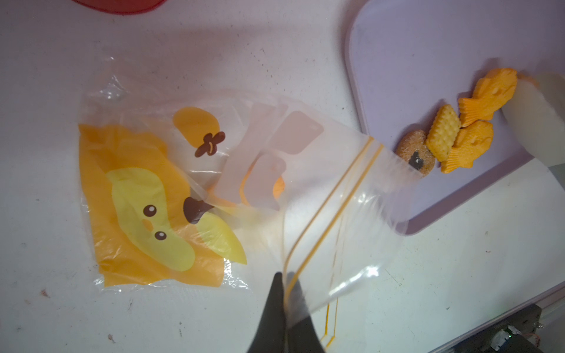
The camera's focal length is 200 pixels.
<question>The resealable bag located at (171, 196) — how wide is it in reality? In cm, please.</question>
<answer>Looks like 16.9 cm.</answer>
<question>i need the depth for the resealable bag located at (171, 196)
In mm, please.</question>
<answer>About 139 mm.</answer>
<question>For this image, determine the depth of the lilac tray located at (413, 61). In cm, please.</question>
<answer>It's 18.8 cm away.</answer>
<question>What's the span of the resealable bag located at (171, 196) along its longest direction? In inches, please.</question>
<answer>About 12.2 in.</answer>
